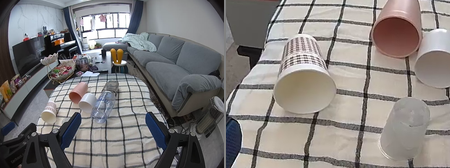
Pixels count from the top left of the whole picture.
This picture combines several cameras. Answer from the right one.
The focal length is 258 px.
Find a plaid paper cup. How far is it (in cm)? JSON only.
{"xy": [303, 74], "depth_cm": 27.9}
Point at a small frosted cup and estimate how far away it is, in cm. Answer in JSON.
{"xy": [405, 128], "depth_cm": 23.7}
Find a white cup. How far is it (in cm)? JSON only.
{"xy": [438, 57], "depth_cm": 31.8}
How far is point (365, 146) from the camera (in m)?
0.281
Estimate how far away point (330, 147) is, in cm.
27.9
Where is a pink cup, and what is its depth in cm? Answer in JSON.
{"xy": [397, 25], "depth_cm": 37.5}
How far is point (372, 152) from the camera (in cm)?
27.6
